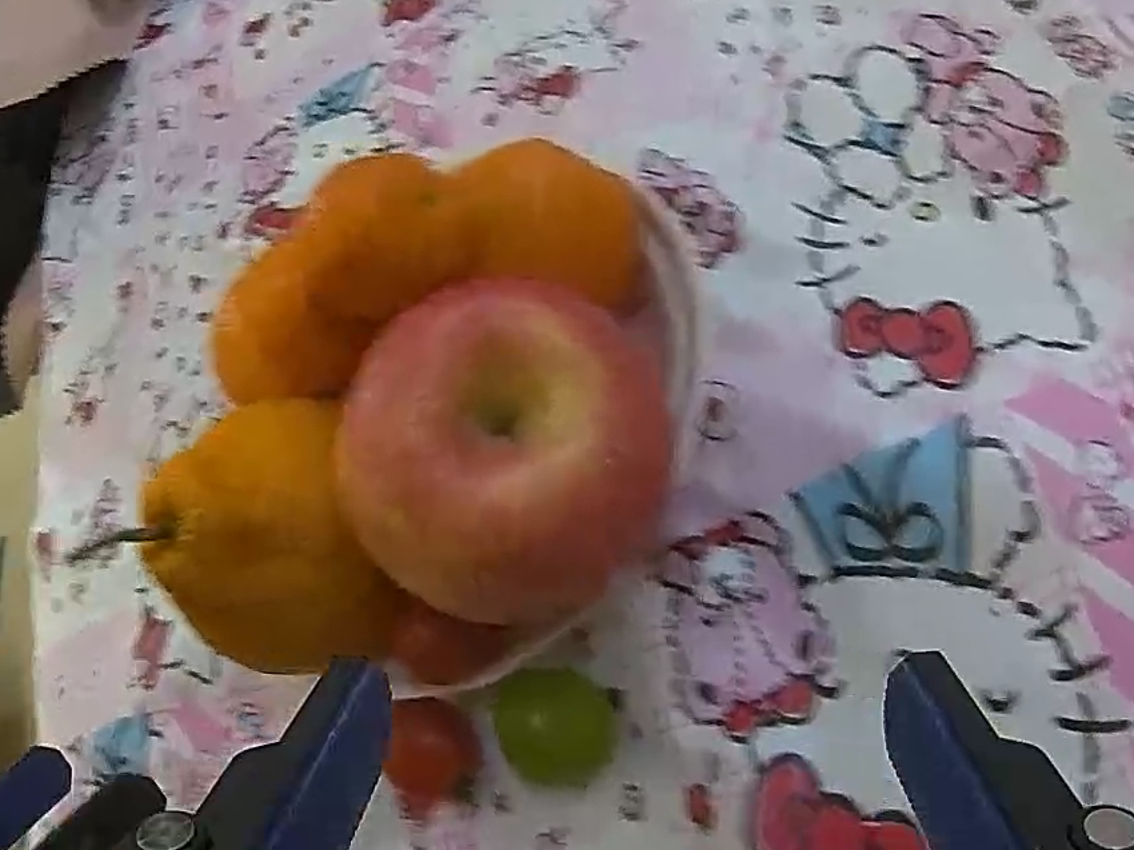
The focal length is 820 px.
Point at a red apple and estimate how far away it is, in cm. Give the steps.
Position in the image: (503, 447)
Edge pixels: (471, 620), (538, 282)
Size in the image = sqrt((538 - 471)**2 + (620 - 282)**2) = 345 px
True size ~ 7.9 cm
Distance from the camera = focal length * true size / size in the image = 820 * 7.9 / 345 = 18.8 cm
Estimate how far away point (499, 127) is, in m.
0.33
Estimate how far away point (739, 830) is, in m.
0.20
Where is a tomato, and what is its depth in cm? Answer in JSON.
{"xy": [436, 754], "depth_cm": 22.5}
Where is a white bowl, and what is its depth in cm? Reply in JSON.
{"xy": [673, 327], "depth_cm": 24.2}
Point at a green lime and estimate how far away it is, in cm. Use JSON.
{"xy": [554, 723], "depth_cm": 21.2}
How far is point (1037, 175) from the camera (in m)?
0.22
